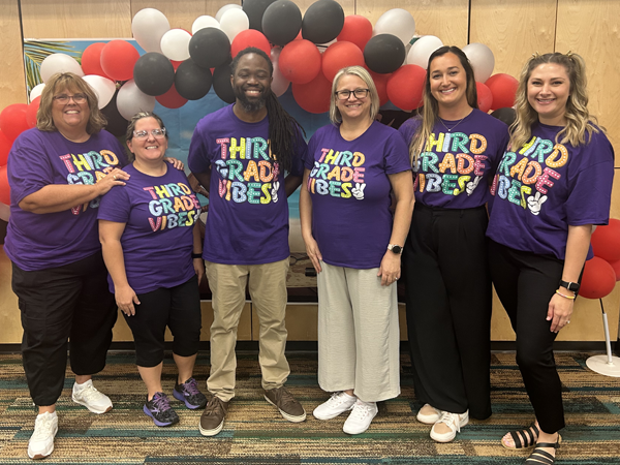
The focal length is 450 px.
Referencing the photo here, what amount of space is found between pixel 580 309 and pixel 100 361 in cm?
300

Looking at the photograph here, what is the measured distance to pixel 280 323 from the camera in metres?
2.26

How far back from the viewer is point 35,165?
6.29 ft

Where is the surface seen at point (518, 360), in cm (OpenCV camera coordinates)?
(87, 53, 187)

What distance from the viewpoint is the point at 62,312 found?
206cm

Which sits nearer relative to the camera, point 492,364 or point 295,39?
point 295,39

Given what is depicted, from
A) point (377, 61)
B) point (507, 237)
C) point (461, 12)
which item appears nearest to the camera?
point (507, 237)

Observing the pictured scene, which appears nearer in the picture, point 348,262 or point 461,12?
point 348,262

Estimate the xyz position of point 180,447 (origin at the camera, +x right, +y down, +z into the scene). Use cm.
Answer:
(-59, 99, 205)

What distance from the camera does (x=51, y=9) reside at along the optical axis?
8.82 ft

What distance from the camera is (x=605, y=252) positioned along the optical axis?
2496 mm

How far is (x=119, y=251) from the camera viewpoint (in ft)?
6.49

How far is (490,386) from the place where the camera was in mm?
2389

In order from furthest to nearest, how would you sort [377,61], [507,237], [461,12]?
[461,12] > [377,61] > [507,237]

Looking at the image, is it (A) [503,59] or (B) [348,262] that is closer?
(B) [348,262]

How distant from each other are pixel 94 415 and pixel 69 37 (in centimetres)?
219

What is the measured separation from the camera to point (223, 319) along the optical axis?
2195 millimetres

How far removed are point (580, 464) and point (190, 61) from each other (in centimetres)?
259

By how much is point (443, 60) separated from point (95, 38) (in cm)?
207

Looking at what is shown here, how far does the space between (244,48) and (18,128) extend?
1.25m

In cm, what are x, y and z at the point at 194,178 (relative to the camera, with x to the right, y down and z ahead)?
(-64, -30, 249)

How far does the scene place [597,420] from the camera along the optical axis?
2.25 m

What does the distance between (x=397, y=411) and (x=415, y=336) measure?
47 centimetres
